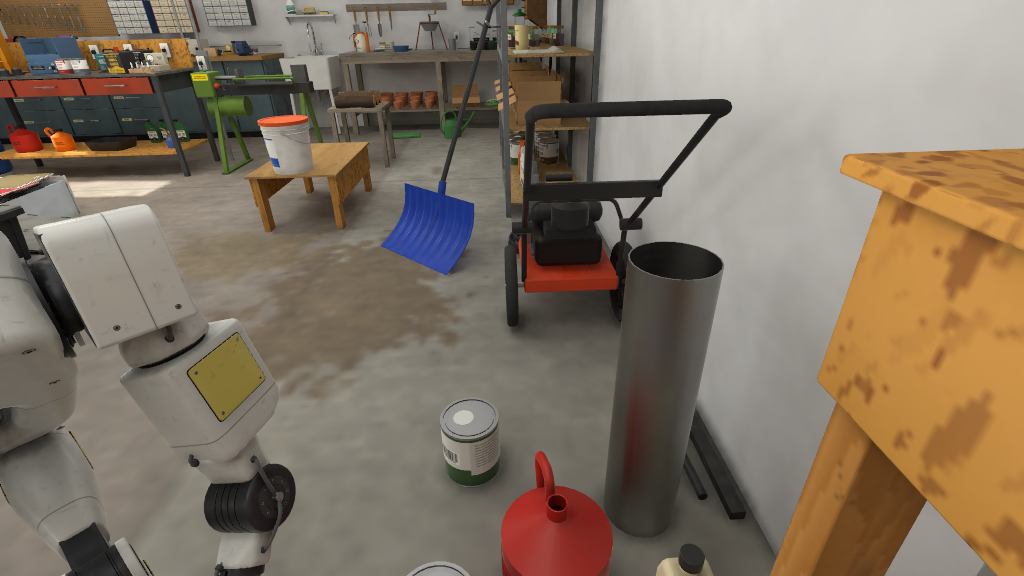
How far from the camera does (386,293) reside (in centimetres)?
241.9

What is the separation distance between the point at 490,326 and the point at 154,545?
1.302 meters

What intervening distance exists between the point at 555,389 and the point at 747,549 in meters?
0.749

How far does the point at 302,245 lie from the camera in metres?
2.975

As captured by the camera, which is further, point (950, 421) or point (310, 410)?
point (310, 410)

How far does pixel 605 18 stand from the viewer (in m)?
2.736

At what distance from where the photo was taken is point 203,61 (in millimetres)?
4458

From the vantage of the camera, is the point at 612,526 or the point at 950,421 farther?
the point at 612,526

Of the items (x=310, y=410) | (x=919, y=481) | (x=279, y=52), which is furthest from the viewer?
(x=279, y=52)

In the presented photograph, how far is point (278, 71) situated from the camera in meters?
5.917

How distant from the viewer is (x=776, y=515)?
1191 millimetres

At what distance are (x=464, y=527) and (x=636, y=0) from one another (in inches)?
86.21

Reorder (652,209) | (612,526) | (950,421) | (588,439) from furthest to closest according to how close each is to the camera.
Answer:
1. (652,209)
2. (588,439)
3. (612,526)
4. (950,421)

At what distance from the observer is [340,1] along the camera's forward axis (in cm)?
584.1

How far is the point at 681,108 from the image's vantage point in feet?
3.314

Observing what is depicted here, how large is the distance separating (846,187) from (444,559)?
1203mm

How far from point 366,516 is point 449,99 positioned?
5968mm

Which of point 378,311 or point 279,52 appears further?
point 279,52

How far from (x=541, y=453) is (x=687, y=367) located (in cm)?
37.7

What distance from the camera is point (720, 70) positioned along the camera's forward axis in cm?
139.4

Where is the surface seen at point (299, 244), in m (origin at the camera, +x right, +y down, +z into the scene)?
(-1.297, -0.266, 2.989)

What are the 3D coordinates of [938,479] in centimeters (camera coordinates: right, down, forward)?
(24.2, 10.8, 27.7)

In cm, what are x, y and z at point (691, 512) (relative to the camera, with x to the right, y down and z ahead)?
(48.0, 60.1, 131.1)
